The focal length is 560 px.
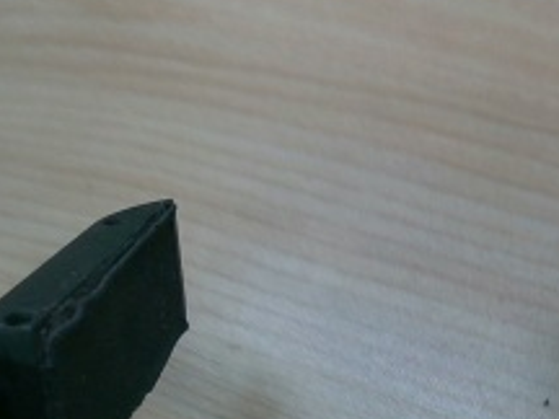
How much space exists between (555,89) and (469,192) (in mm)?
43

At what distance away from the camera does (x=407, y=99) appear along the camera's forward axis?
0.154 m

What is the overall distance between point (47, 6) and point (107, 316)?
162 millimetres

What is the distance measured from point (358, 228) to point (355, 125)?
32mm

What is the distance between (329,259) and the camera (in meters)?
0.134

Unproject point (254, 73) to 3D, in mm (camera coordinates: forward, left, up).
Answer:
(170, 7, 41)

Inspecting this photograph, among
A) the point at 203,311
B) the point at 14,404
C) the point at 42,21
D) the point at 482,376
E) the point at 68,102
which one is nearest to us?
the point at 14,404

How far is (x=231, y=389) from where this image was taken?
0.123 meters

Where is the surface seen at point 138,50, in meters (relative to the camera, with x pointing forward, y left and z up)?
(0.184, 0.043, 0.050)

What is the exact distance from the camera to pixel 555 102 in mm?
144

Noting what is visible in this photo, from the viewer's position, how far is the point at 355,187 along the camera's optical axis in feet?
0.468

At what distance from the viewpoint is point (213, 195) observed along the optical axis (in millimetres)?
150

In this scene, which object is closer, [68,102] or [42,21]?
[68,102]

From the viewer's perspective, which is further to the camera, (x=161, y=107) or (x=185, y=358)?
(x=161, y=107)

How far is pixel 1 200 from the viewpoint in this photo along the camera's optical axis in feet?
0.533

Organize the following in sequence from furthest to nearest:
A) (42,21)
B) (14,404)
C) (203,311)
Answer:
1. (42,21)
2. (203,311)
3. (14,404)

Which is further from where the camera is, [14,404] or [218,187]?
[218,187]

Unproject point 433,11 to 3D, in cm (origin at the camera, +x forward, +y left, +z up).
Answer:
(17.0, -4.9, 6.3)

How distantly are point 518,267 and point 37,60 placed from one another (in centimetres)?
15.9

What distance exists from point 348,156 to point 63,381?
0.316ft

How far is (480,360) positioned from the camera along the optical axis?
11.5 cm

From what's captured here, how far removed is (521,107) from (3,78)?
157 mm

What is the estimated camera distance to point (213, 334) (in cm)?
13.0
